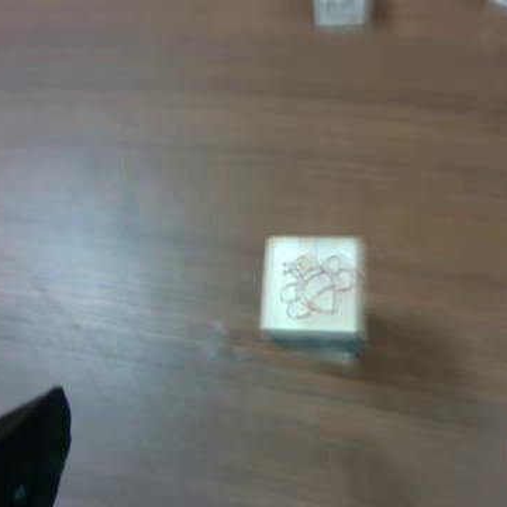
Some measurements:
Distance from the claw tips to the block at (314, 269) is estimated at 58 mm.
